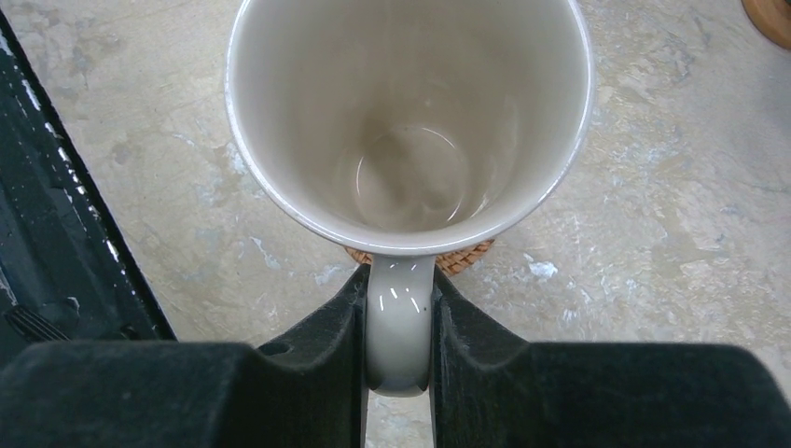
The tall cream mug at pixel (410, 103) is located 0.086 meters from the end effector's fingertips.
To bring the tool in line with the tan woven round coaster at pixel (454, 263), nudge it right.
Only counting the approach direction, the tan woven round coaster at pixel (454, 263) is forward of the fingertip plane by 0.048 meters.
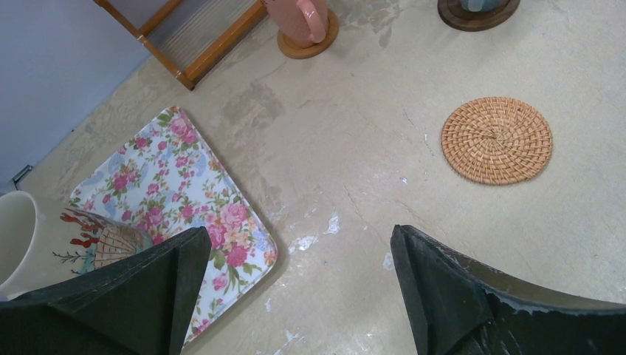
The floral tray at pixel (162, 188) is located 0.340 meters from the end effector's fingertips.
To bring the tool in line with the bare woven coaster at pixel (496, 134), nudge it right.
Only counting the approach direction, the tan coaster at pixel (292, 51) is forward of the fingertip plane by 0.342 meters.
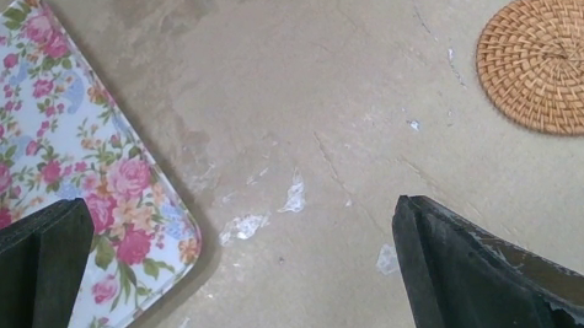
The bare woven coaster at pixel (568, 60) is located 0.256 meters from the end effector's fingertips.
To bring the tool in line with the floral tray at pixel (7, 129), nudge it left.
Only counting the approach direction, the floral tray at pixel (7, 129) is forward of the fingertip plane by 0.199 meters.
